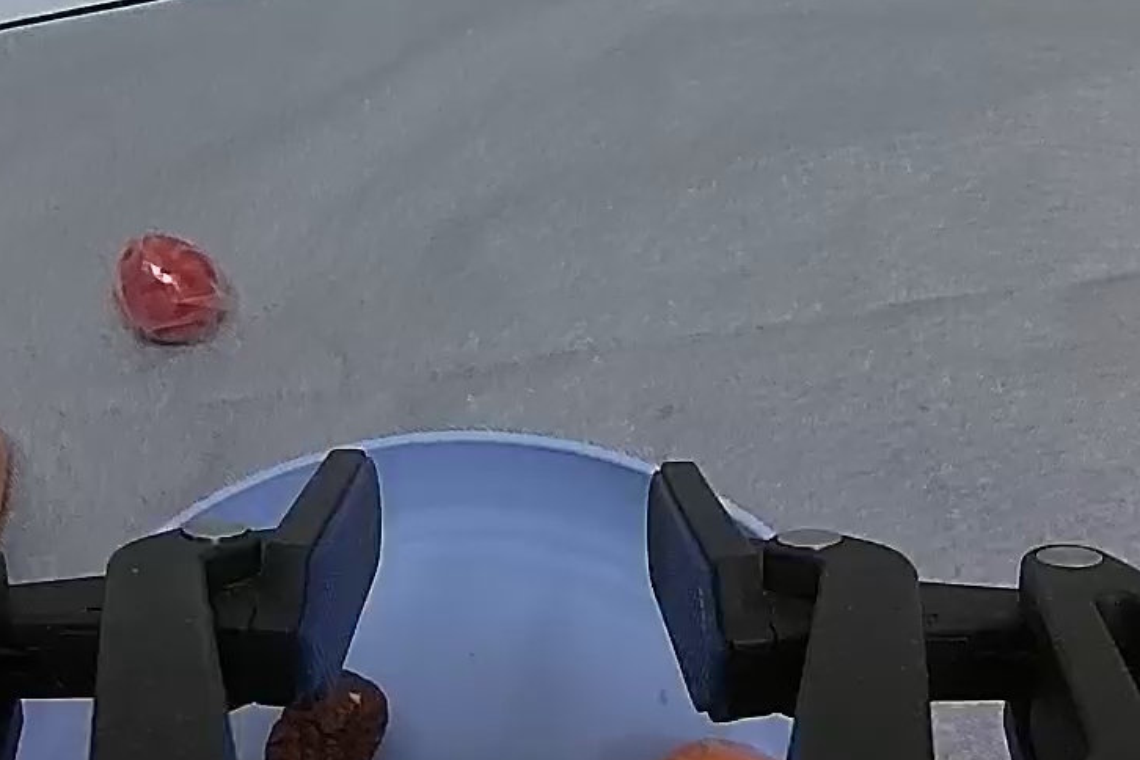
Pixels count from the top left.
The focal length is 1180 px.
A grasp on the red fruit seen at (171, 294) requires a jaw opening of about 0.033 m.
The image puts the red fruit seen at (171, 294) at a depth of 0.331 m.
